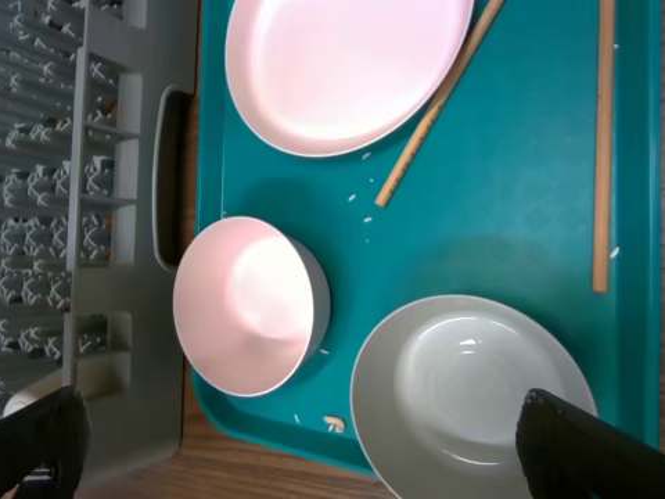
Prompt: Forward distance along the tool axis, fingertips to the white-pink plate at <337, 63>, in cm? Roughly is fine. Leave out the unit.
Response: 27

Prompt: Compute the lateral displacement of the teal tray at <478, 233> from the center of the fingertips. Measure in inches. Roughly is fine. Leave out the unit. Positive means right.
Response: 4

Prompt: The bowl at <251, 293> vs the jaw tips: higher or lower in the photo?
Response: higher

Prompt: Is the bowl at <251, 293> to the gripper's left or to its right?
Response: left

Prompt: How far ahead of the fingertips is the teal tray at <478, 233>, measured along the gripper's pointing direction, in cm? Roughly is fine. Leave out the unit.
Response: 18

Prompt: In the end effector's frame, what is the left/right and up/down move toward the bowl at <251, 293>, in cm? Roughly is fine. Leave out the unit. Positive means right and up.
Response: -4, -11

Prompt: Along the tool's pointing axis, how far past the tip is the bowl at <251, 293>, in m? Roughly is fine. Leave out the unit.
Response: 0.23

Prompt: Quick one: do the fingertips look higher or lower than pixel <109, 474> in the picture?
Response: higher

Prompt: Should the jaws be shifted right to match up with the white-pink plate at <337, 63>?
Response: yes

